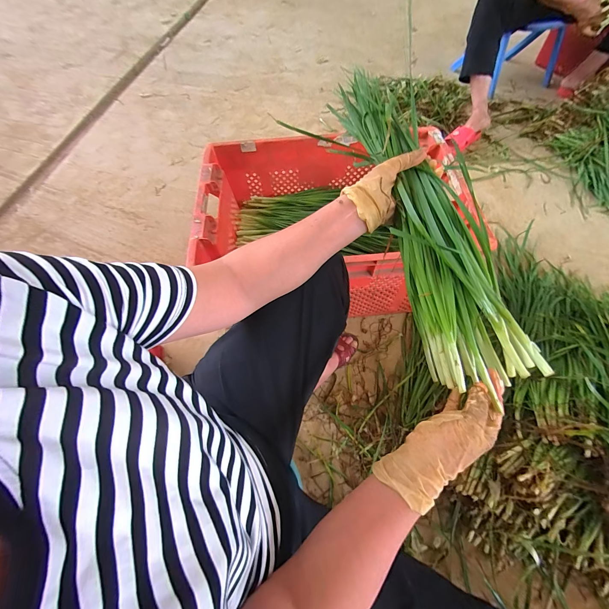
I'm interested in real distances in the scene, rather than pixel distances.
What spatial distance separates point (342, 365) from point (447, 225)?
17.94 inches

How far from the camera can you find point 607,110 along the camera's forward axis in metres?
0.981

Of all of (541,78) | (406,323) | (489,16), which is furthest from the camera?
(541,78)

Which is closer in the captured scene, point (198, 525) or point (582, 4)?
point (198, 525)

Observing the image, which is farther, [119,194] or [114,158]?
[114,158]

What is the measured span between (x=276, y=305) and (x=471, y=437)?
0.270 m

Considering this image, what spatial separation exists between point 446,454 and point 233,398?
27.2 centimetres

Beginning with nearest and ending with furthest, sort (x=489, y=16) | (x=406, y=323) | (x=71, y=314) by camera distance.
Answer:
(x=71, y=314), (x=406, y=323), (x=489, y=16)

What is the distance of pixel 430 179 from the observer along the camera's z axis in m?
0.352

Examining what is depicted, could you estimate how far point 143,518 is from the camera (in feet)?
0.609

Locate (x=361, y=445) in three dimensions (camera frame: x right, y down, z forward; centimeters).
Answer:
(13.1, 32.5, 63.5)

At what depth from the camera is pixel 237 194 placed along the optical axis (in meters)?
0.858

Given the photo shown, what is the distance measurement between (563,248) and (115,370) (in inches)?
47.49

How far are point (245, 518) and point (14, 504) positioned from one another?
0.196 meters

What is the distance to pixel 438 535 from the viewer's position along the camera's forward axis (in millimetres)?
567

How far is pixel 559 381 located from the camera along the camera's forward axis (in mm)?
557

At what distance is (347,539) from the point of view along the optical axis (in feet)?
0.909

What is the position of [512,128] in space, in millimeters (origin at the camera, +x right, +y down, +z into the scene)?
(924, -782, 1220)

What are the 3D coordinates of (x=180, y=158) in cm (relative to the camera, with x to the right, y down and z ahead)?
(-53.5, -62.9, 118.5)

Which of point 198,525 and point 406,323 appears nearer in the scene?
point 198,525

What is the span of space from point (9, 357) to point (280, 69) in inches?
75.78

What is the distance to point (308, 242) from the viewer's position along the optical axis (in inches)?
13.50

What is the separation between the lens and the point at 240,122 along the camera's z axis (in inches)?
50.86
